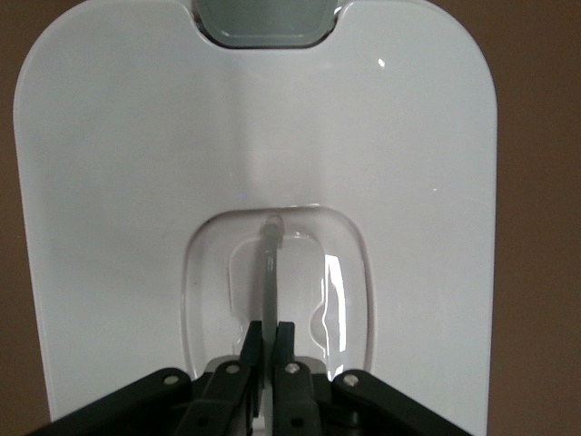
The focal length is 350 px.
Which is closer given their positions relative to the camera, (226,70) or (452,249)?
(226,70)

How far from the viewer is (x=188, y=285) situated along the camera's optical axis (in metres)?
0.176

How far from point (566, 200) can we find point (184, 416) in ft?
0.725

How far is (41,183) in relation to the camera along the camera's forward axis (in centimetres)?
16.0

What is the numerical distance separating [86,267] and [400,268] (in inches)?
6.20

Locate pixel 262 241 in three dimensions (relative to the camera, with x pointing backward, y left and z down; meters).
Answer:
(-0.176, 0.015, 0.010)

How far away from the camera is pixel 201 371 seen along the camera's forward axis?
182 millimetres

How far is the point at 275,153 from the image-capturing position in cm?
16.9

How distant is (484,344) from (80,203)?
0.733 feet

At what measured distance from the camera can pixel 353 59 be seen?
6.51 inches

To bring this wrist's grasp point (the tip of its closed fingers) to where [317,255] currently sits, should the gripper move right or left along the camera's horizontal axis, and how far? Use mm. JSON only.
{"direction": "right", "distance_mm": 22}

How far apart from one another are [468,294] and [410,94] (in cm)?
11.1

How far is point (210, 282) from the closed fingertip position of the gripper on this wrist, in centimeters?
4.7

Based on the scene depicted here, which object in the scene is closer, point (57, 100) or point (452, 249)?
point (57, 100)

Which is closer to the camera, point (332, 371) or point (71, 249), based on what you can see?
point (71, 249)

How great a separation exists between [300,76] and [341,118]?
2.8cm

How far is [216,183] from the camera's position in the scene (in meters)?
0.169

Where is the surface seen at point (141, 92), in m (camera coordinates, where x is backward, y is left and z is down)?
(-0.158, 0.069, -0.059)

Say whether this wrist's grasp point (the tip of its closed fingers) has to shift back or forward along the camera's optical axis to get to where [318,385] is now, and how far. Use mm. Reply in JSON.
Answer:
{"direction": "back", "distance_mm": 48}

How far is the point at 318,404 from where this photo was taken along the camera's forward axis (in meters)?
0.097

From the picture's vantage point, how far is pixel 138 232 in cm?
16.9

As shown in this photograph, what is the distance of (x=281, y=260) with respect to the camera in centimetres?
17.8

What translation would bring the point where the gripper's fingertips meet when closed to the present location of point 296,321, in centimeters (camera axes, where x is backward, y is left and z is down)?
(-2.0, -1.2, -1.0)

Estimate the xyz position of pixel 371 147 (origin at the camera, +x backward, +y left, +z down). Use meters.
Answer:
(-0.173, -0.039, -0.037)

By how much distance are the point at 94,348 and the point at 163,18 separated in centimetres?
16.0
